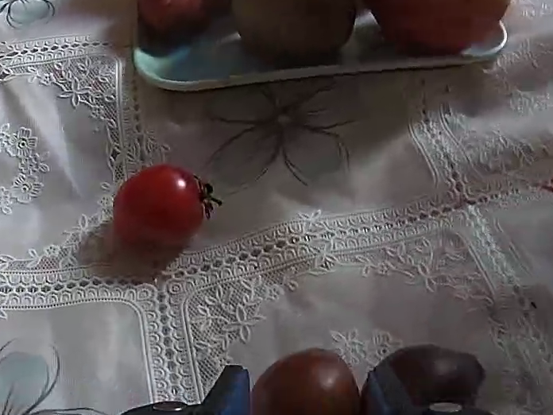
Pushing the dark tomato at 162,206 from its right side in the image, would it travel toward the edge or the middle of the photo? the edge
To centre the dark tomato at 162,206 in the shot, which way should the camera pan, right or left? left
